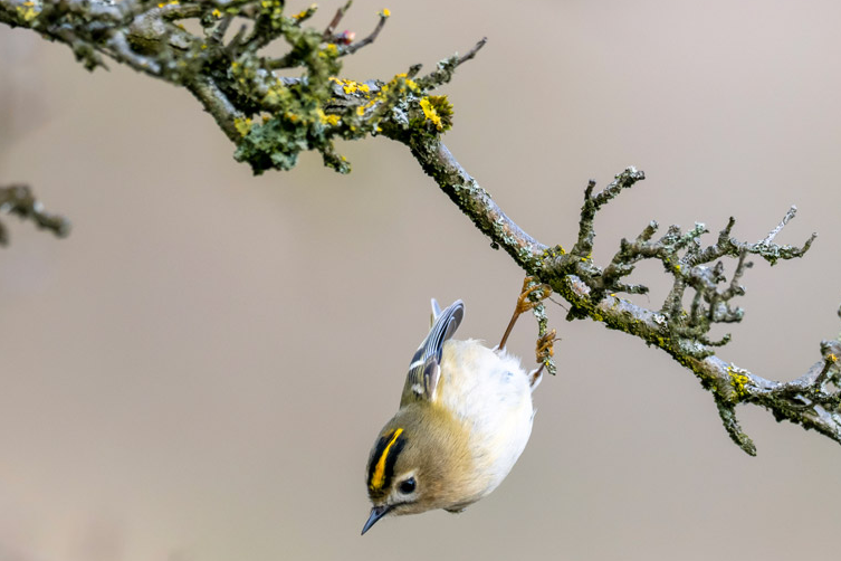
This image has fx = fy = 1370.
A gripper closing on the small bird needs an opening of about 0.037 m.
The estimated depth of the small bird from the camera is 0.386 m.
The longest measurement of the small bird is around 0.085 m.
